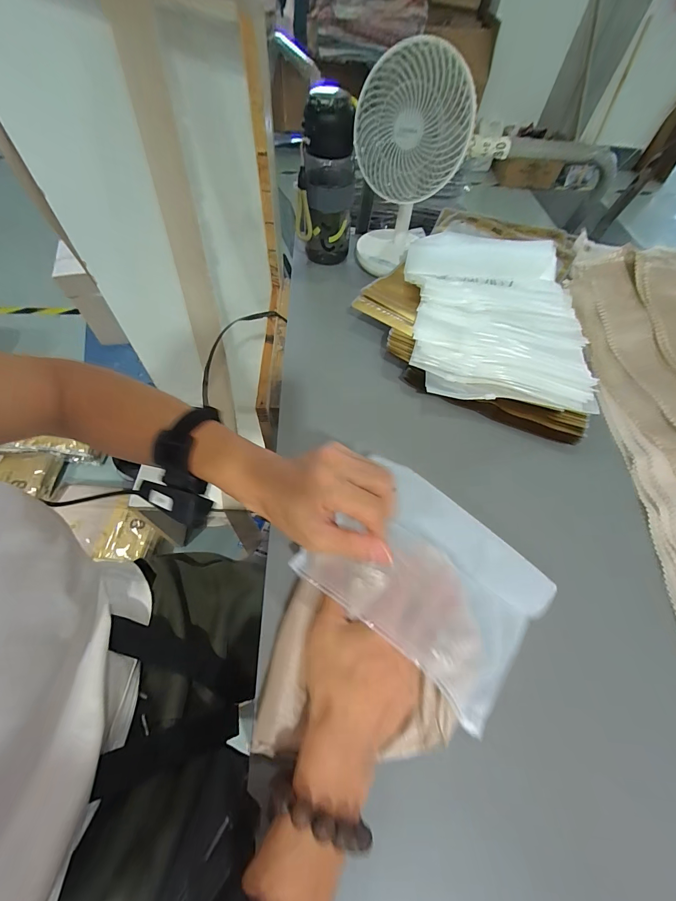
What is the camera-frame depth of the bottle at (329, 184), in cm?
55.1
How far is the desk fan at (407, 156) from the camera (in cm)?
52.3
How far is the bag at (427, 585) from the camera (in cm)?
32.7
